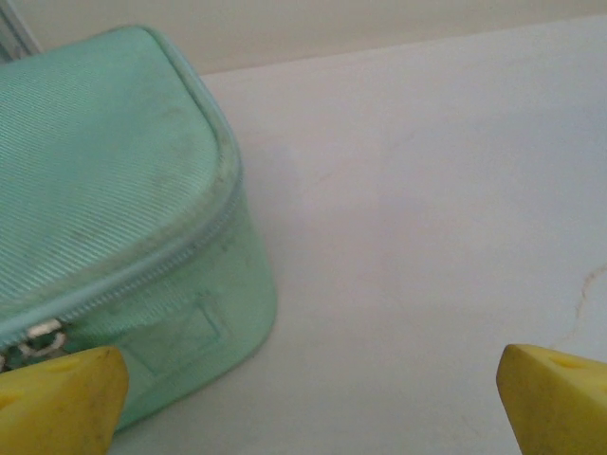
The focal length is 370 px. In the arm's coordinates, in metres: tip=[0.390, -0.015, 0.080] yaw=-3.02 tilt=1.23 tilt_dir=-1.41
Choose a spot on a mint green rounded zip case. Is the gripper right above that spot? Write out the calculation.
Mint green rounded zip case: at (105, 190)
Going straight down, the gripper lands at: (332, 443)
Gap right in the image ≈ -0.070 m
Gap up in the image ≈ 0.061 m
Image right, in the arm's axes = (cos(yaw), sin(yaw)) = (cos(-3.02), sin(-3.02)) = (-0.993, -0.121)
Image up, in the arm's axes = (-sin(yaw), cos(yaw)) = (0.121, -0.993)
Move = gap right * image right + gap up * image up = -0.070 * (-0.993, -0.121) + 0.061 * (0.121, -0.993) = (0.077, -0.052) m
Goal = tip + move = (0.390, -0.015) + (0.077, -0.052) = (0.467, -0.067) m
Length of the move = sqrt(0.077^2 + (-0.052)^2) = 0.093 m
Lined up (within 0.02 m)? 0.093 >= 0.02, so no
